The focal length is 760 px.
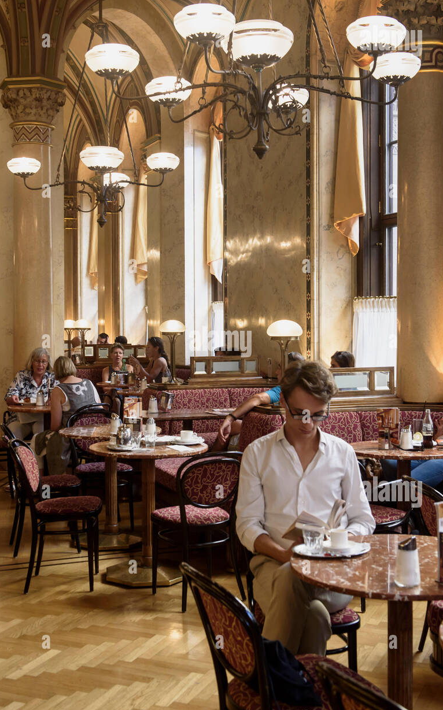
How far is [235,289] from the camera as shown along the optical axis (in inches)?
422

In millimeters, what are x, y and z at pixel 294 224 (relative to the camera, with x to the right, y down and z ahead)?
(855, -1530, 8891)

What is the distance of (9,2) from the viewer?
964 cm

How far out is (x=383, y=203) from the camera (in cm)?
854

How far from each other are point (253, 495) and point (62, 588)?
2.23 m

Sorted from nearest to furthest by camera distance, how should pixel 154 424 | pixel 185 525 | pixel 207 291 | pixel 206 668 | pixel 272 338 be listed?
pixel 206 668
pixel 185 525
pixel 154 424
pixel 272 338
pixel 207 291

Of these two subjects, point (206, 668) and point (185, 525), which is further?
point (185, 525)

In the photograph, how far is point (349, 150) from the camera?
8.20m

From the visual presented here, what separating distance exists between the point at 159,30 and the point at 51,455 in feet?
29.1

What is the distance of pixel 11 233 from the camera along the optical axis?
9.86 m

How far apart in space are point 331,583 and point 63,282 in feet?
27.7

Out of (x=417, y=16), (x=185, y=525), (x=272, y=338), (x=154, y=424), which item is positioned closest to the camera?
(x=185, y=525)

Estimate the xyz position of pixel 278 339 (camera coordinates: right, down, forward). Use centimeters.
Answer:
(63, -17, 837)

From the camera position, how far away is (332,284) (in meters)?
8.53

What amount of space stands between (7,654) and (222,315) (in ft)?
30.5

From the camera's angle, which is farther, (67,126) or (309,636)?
(67,126)

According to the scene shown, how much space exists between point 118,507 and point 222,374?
2203mm

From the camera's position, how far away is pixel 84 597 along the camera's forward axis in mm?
4500

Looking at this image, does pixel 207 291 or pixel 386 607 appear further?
pixel 207 291

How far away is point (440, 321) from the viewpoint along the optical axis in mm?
6494

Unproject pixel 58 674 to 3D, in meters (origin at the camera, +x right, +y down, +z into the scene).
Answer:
(-0.74, 1.44, 3.40)

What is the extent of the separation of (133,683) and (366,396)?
146 inches

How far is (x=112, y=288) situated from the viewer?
663 inches
